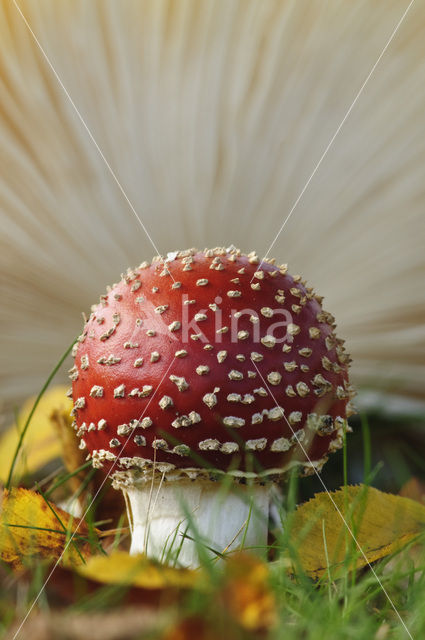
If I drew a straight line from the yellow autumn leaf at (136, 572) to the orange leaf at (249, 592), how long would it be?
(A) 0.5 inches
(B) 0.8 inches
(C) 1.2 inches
C
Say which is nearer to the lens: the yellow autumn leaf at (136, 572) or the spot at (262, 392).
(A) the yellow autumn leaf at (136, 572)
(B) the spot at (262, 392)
A
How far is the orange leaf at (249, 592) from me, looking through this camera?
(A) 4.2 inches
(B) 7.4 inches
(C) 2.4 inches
B
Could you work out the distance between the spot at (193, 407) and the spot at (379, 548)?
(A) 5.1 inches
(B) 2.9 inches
B
